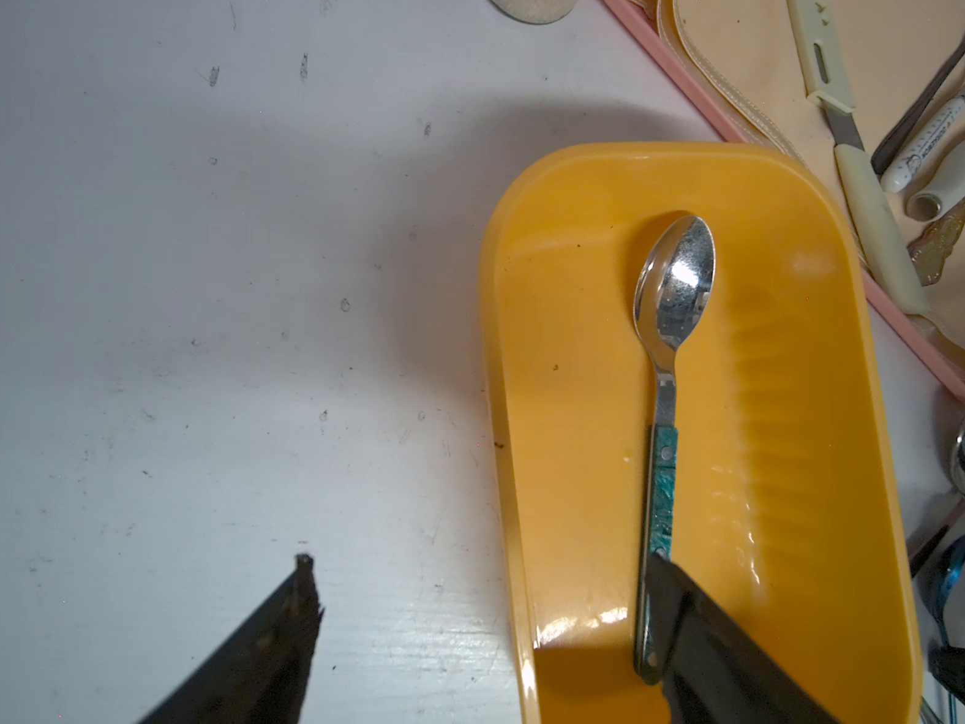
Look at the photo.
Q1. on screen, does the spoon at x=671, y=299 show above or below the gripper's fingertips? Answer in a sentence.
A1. The spoon at x=671, y=299 appears above the gripper's fingertips in the frame.

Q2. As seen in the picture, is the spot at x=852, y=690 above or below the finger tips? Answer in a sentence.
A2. The spot at x=852, y=690 appears below the finger tips in the picture.

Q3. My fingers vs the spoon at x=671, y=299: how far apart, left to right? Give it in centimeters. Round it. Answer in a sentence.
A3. The horizontal offset in the image from the tool tip to the spoon at x=671, y=299 is 9 centimeters right.

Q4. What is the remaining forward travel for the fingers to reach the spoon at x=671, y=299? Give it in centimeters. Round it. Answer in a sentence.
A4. Along where the gripper points, the separation between its tips and the spoon at x=671, y=299 is 13 centimeters.

